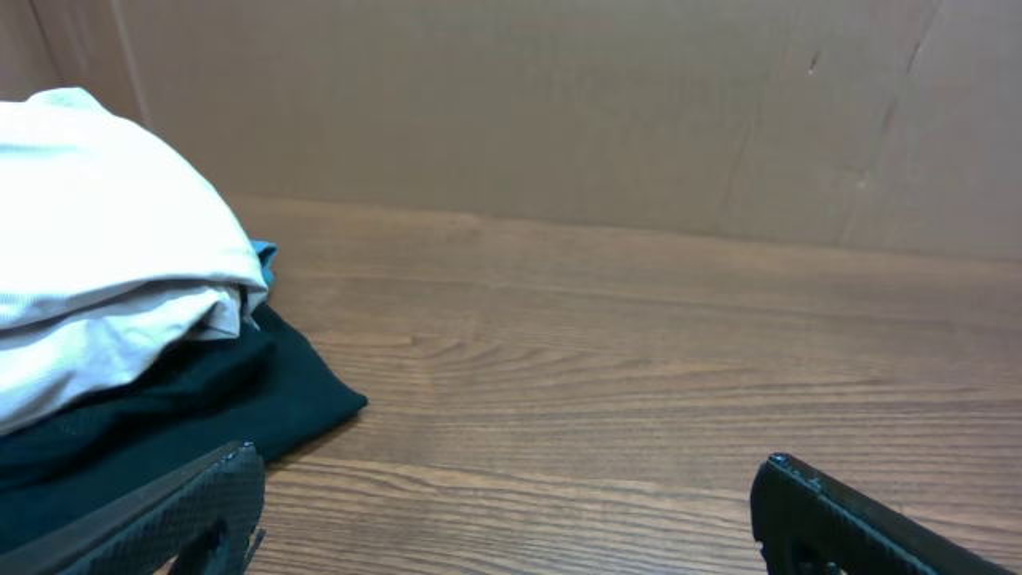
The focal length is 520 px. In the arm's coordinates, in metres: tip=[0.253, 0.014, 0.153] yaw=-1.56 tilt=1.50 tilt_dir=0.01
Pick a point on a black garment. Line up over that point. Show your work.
Black garment: pixel (176, 406)
Spot straight below the gripper: below the image
Offset right in the image: about -0.157 m
Offset up in the image: about 0.125 m
Image right, in the arm's axes = (cos(yaw), sin(yaw)) = (cos(-1.56), sin(-1.56)) = (0.011, -1.000)
Image up, in the arm's axes = (-sin(yaw), cos(yaw)) = (1.000, 0.011)
Move = offset right * image right + offset up * image up = -0.157 * (0.011, -1.000) + 0.125 * (1.000, 0.011) = (0.123, 0.158) m
New position = tip + move = (0.253, 0.014) + (0.123, 0.158) = (0.376, 0.172) m
Length of the move = sqrt(0.123^2 + 0.158^2) = 0.200 m
Lined up before the move (within 0.02 m)? 0.200 >= 0.02, so no
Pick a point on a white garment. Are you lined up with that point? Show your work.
White garment: pixel (96, 254)
Spot straight below the gripper: below the image
Offset right in the image: about -0.189 m
Offset up in the image: about 0.147 m
Image right, in the arm's axes = (cos(yaw), sin(yaw)) = (cos(-1.56), sin(-1.56)) = (0.011, -1.000)
Image up, in the arm's axes = (-sin(yaw), cos(yaw)) = (1.000, 0.011)
Move = offset right * image right + offset up * image up = -0.189 * (0.011, -1.000) + 0.147 * (1.000, 0.011) = (0.145, 0.191) m
New position = tip + move = (0.253, 0.014) + (0.145, 0.191) = (0.398, 0.205) m
Length of the move = sqrt(0.145^2 + 0.191^2) = 0.240 m
Lined up (within 0.02 m)? 0.240 >= 0.02, so no
